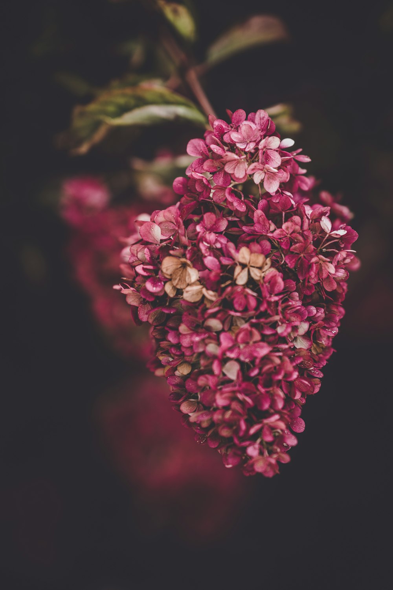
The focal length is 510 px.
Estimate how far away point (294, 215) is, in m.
0.208
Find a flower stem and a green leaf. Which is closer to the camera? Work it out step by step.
Flower stem: at (186, 71), depth ≈ 31.0 cm
Green leaf: at (128, 113), depth ≈ 25.9 cm
Compare the depths: 25.9 < 31.0
Closer: green leaf
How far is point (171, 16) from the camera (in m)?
0.278
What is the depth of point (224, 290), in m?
0.200
